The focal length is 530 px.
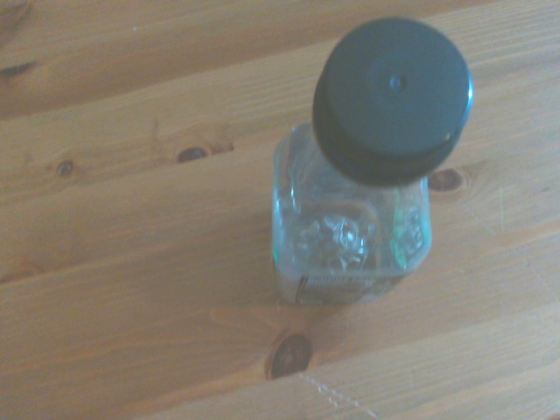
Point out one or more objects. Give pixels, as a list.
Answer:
- cap [392,99]

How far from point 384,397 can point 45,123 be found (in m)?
0.269

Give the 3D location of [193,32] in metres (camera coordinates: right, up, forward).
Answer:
(-0.057, 0.125, 0.361)

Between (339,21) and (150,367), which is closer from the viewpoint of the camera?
(150,367)

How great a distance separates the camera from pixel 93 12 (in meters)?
0.366

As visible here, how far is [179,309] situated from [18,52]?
0.207m

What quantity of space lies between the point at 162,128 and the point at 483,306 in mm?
226

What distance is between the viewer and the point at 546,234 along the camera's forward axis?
32.3cm

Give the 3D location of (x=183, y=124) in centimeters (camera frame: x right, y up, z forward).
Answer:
(-6.1, 5.9, 34.4)

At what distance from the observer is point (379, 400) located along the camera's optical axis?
300mm

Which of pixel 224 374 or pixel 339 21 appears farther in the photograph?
pixel 339 21

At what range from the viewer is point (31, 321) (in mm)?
312

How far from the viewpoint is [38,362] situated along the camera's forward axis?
0.306m

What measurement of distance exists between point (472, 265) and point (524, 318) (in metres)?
0.041

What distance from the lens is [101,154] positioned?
13.33 inches

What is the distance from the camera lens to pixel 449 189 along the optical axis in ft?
1.085

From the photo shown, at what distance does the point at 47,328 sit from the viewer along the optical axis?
0.311 meters
